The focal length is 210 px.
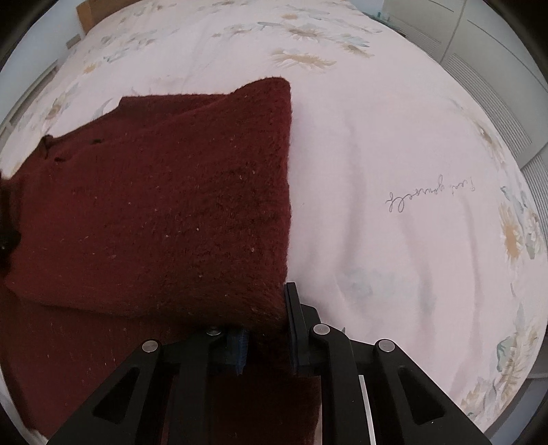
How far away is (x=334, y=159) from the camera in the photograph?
5.78 inches

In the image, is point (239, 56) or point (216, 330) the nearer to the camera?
point (216, 330)

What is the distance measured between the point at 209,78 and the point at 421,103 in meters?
0.265

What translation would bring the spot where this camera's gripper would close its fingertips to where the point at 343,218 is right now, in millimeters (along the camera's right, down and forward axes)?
(46, -47, 3)

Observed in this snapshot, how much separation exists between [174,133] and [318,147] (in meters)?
0.109

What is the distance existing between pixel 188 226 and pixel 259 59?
23.6 cm

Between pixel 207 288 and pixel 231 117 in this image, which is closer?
pixel 207 288

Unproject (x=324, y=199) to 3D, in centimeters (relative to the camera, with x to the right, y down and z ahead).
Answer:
(3.5, -2.3, 13.6)

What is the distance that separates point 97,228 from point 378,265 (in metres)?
0.192

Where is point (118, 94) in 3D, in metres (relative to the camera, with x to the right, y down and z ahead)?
(-0.213, -0.196, 0.188)

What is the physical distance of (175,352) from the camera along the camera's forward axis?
0.066 metres

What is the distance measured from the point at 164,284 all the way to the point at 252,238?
0.170 ft

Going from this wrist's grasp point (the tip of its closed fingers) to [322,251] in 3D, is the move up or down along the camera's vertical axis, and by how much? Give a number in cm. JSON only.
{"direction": "up", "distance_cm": 2.6}

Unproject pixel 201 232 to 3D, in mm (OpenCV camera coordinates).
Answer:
(-35, -1, 103)

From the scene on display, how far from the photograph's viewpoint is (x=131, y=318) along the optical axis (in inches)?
3.96

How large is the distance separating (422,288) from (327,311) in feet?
0.242

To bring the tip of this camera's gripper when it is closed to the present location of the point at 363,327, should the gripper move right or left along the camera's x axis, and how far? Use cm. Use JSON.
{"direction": "right", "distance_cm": 5.5}

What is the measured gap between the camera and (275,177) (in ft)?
0.374

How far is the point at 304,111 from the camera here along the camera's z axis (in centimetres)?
16.3

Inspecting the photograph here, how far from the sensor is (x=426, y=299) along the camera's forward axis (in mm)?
115

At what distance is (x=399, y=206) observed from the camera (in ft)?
0.446

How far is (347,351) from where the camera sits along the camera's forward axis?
64 mm

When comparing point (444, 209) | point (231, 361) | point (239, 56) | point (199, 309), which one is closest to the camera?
point (231, 361)

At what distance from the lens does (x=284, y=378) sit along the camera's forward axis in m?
0.091

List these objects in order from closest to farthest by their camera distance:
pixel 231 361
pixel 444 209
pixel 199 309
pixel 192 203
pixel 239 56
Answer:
pixel 231 361, pixel 199 309, pixel 192 203, pixel 444 209, pixel 239 56

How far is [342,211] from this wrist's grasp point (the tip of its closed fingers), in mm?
69

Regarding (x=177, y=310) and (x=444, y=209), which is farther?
(x=444, y=209)
